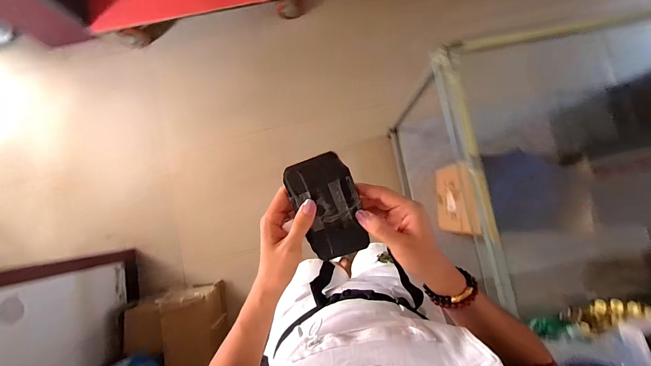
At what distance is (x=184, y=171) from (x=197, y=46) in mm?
755

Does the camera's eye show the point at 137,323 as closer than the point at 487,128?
Yes

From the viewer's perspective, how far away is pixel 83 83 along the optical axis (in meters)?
1.62

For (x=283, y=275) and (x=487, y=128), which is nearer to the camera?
(x=283, y=275)

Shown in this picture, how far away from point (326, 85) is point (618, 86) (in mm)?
1595

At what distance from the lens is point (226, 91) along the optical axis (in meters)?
1.91

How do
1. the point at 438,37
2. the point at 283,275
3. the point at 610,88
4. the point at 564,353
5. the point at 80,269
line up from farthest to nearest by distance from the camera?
the point at 438,37 → the point at 610,88 → the point at 80,269 → the point at 564,353 → the point at 283,275

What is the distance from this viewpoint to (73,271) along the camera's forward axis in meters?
1.18

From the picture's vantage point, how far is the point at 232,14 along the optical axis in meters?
1.81

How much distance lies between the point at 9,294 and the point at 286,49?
6.009 feet

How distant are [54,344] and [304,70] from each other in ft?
6.32

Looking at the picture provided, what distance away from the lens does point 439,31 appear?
1.98m

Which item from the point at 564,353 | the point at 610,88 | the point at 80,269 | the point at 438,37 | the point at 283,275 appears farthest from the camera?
the point at 438,37

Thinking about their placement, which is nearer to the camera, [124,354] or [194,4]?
[124,354]

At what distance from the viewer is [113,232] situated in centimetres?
168.9

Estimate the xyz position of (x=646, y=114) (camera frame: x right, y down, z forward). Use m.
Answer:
(1.431, -0.307, 1.326)

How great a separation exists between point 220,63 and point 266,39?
35.0cm

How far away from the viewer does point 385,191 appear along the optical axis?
34.6 cm

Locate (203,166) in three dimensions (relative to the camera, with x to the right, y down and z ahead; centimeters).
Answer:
(-69.1, -9.4, 168.6)

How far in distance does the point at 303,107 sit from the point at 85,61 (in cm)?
124.8

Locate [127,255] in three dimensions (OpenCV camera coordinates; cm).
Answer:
(-97.5, 35.7, 146.9)

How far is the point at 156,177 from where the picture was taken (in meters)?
1.78

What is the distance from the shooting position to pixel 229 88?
6.275ft
